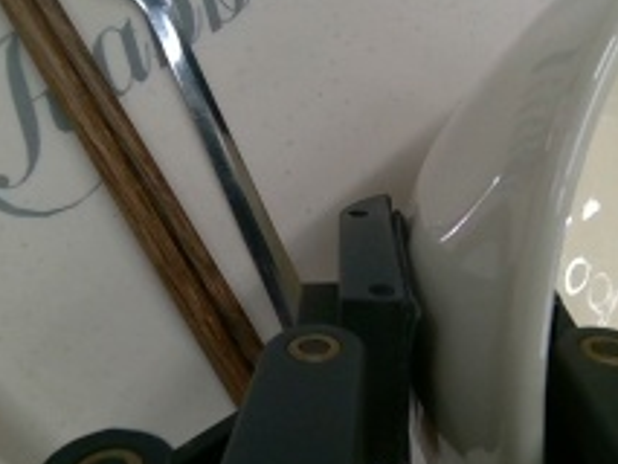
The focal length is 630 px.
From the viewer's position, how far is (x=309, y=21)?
141 mm

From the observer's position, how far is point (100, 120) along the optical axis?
0.123 m

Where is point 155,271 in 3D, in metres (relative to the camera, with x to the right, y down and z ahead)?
(-0.031, 0.008, 0.132)

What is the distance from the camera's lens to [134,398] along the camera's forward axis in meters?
0.131

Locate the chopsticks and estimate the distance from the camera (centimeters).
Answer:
[123, 163], 12.5 centimeters

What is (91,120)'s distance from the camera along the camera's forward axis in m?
0.122

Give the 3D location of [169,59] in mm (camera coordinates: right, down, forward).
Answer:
(-28, -35, 131)

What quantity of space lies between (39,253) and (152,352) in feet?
0.096

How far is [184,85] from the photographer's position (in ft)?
0.432

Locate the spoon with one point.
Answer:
(163, 7)

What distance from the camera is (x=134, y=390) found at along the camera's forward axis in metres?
0.131

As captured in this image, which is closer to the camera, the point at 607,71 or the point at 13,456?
the point at 607,71

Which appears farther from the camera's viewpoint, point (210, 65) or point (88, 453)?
point (210, 65)

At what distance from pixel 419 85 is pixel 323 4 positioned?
0.030m

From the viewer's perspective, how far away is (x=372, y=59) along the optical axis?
147 millimetres

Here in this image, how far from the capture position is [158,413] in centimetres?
13.3

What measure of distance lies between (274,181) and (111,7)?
0.154 ft

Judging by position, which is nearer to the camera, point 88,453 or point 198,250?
point 88,453

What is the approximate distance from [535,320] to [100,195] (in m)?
0.094
